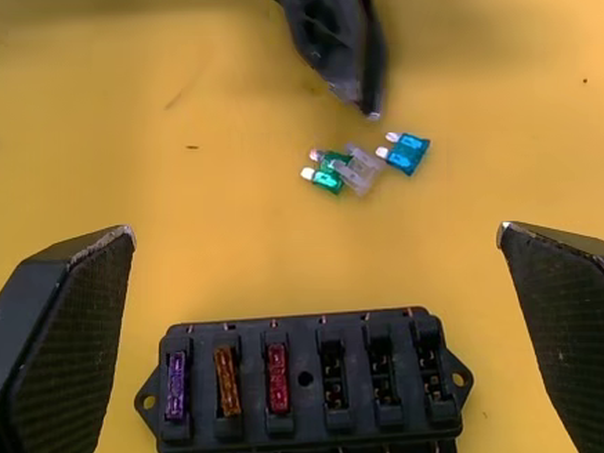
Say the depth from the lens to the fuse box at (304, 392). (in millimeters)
166
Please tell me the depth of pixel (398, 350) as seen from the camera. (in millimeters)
170
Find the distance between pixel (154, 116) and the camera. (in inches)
9
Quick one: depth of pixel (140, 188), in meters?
0.22
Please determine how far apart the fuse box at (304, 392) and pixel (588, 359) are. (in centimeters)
10
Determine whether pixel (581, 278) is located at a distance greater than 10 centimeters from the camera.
no
